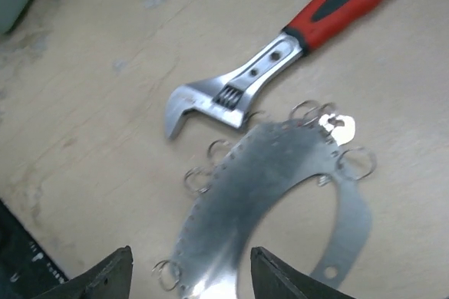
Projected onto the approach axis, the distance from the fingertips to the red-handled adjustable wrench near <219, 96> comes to 6.0 in.
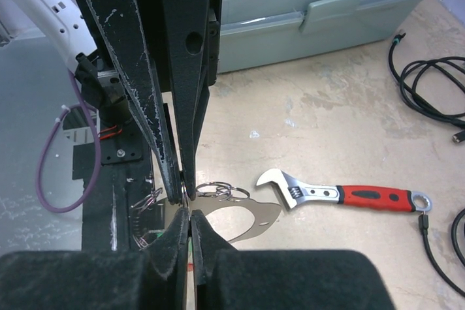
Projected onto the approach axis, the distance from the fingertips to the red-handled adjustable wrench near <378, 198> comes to 6.1 in.
